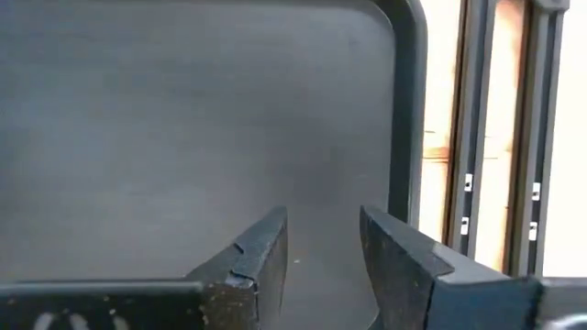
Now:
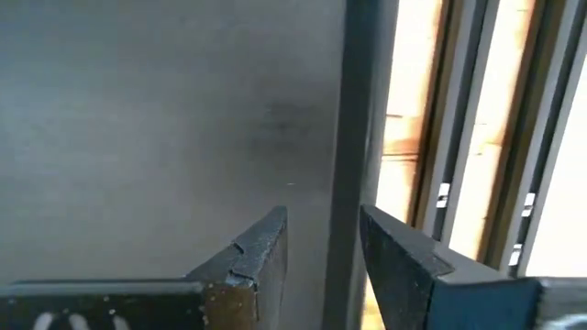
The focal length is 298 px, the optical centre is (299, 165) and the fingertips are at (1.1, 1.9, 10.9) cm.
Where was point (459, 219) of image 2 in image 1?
[484, 207]
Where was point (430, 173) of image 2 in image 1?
[457, 171]
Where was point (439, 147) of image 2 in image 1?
[462, 153]
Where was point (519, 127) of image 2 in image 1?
[521, 139]
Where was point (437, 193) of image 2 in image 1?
[463, 183]
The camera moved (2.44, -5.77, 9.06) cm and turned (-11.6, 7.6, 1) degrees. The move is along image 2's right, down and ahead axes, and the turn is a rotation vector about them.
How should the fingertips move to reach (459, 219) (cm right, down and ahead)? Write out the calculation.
Same point in image 1: (484, 207)
Lens distortion: small
Corrected for the turn = (484, 207) rotated by (11.6, -7.6, -1) degrees = (432, 143)
Disparity in y = 143 - 219 = -76 px
Pixels from centre = 143 - 165 = -22 px
Depth = (focal length · move down - pixels from centre · move ahead) / disparity = (298 · (-5.77) - (-22) · 9.06) / (-76) = (-1719.46 - (-199.32)) / (-76) = -1520.14 / (-76) = 20.0 cm
Right of the camera = (x - centre x) · depth / focal length = (459 - 299) · 20.0 / 298 = 10.7 cm
Down from the camera = (y - centre y) · depth / focal length = (219 - 165) · 20.0 / 298 = 3.6 cm
Offset = (right, down, depth) - fingertips = (10.7, 3.6, 20.0) - (1.1, 1.9, 10.9) = (9.6, 1.7, 9.1) cm
Between the fingers? no
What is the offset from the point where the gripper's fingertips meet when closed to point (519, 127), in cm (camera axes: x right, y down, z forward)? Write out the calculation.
Same point in image 1: (521, 139)
Lens distortion: small
Corrected for the turn = (521, 139) rotated by (11.6, -7.6, -1) degrees = (471, 78)
Disparity in y = 78 - 127 = -49 px
Pixels from centre = 78 - 165 = -87 px
Depth = (focal length · move down - pixels from centre · move ahead) / disparity = (298 · (-5.77) - (-87) · 9.06) / (-49) = (-1719.46 - (-788.22)) / (-49) = -931.24 / (-49) = 19.0 cm
Right of the camera ≈ 14.2 cm
Down from the camera ≈ -2.4 cm
Offset = (right, down, depth) - fingertips = (14.2, -2.4, 19.0) - (1.1, 1.9, 10.9) = (13.1, -4.3, 8.1) cm
Between the fingers? no
